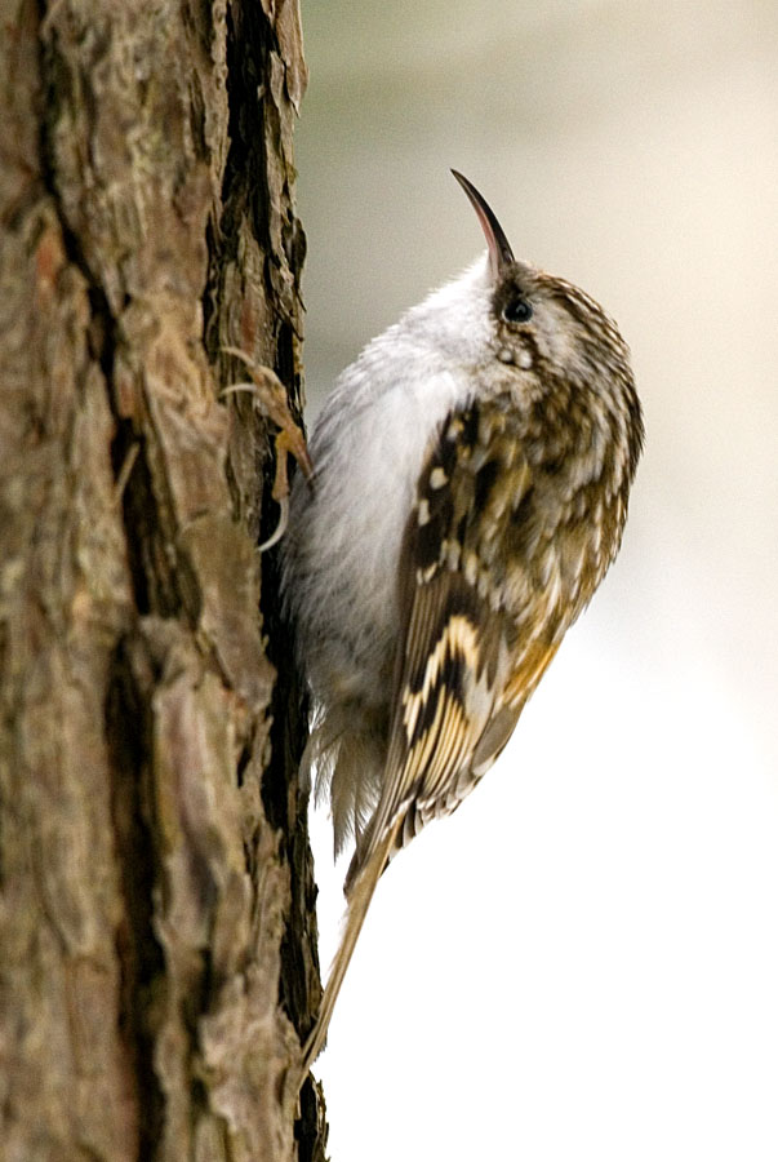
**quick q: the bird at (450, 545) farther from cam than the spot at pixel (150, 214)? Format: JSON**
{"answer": true}

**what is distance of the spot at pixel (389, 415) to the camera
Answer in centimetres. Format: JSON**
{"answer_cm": 24.3}

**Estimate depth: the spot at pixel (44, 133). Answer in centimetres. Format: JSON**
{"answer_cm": 18.6}

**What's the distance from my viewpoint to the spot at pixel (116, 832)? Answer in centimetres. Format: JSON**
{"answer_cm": 18.4}

